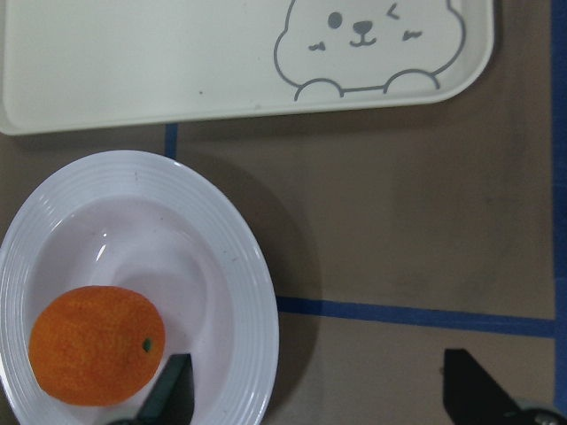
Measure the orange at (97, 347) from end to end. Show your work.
Real size: about 6.8 cm
Endpoints: (97, 286), (97, 405)
Size in the image = 405 - 286 = 119 px
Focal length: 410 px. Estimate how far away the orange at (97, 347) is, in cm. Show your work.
Depth = focal length * real size / size in the image = 410 * 6.8 / 119 = 23.4 cm
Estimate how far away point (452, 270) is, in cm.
23.2
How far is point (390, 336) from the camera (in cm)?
24.1
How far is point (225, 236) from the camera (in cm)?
24.3
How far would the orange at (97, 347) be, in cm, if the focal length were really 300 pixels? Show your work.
Depth = focal length * real size / size in the image = 300 * 6.8 / 119 = 17.1 cm
